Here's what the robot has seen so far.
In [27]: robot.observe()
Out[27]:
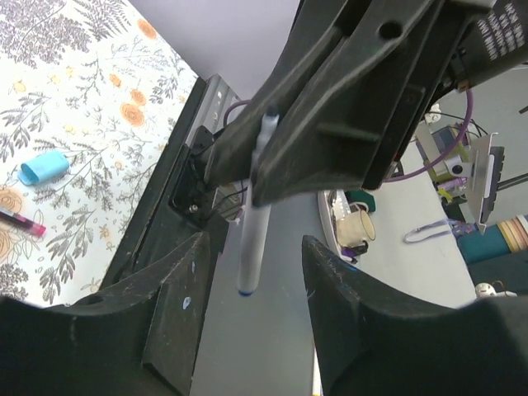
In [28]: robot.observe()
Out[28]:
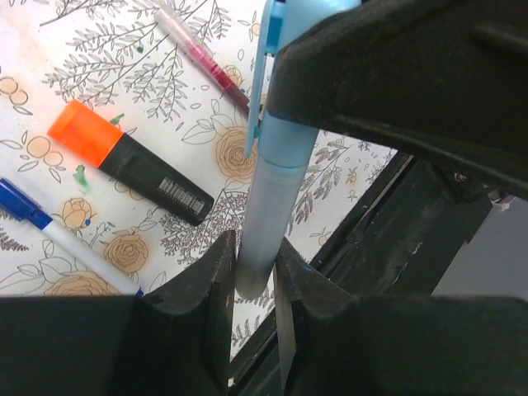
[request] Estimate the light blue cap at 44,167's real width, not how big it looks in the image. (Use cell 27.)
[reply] 2.5 cm
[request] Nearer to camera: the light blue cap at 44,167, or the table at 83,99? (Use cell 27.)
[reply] Pretty sure it's the light blue cap.
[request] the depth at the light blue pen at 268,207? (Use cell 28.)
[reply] 9.3 cm, roughly.
